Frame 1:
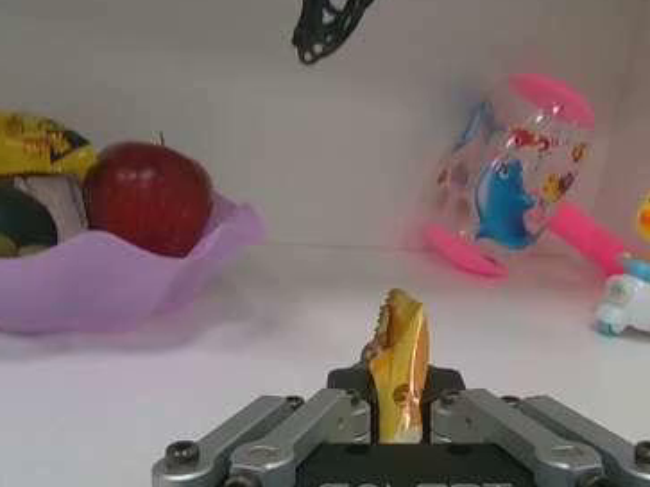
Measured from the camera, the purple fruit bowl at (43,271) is 32 cm away.
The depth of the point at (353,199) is 63 cm.
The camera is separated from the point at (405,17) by 60 cm.
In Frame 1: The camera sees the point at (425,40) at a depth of 62 cm.
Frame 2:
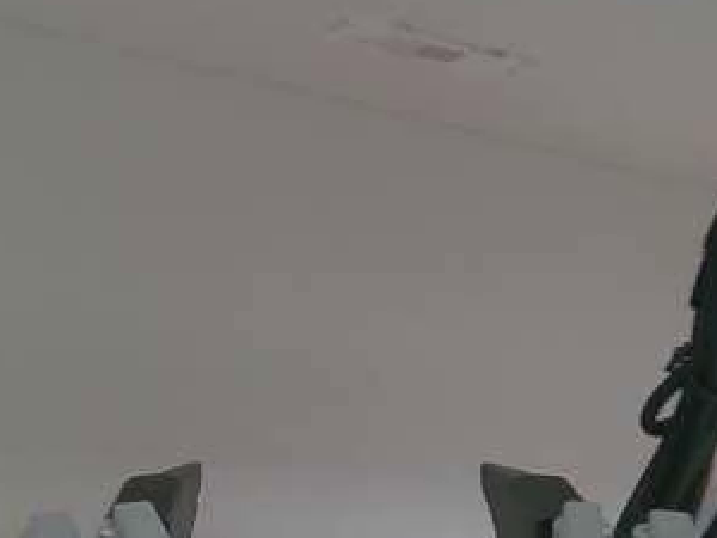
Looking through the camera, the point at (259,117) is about 46 cm away.
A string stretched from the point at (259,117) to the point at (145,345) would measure 12 cm.
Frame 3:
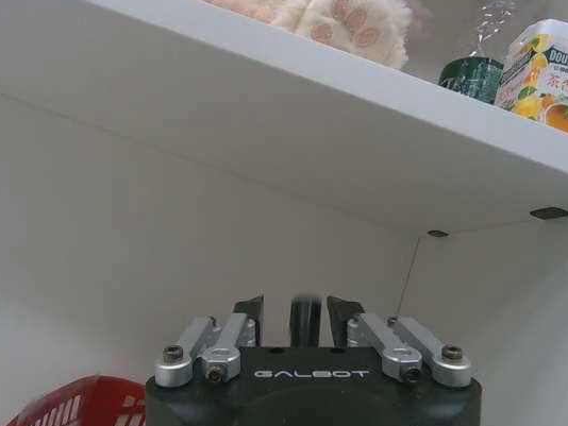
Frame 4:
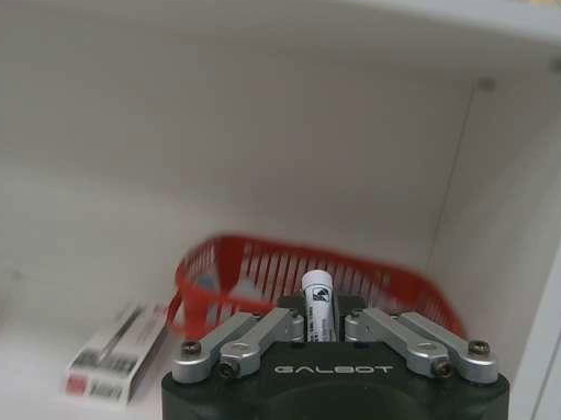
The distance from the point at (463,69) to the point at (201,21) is 23 cm.
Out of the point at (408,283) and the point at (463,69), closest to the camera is the point at (463,69).
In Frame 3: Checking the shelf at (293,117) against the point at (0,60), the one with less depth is the shelf at (293,117).
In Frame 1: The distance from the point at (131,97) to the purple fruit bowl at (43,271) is 24 cm.
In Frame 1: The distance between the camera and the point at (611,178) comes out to 76 cm.
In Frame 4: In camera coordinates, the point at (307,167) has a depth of 49 cm.
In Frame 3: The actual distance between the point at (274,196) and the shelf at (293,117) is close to 19 cm.
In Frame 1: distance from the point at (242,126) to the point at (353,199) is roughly 12 cm
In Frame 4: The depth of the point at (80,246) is 54 cm.
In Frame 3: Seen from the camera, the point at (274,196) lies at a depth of 40 cm.
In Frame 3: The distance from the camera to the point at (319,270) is 40 cm.
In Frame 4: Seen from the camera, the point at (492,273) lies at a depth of 33 cm.
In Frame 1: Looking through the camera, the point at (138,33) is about 52 cm away.
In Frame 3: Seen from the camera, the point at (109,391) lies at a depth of 35 cm.
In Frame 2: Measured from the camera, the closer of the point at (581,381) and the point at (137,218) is the point at (137,218).
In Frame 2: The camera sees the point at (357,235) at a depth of 48 cm.
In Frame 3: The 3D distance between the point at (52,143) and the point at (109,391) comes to 23 cm.
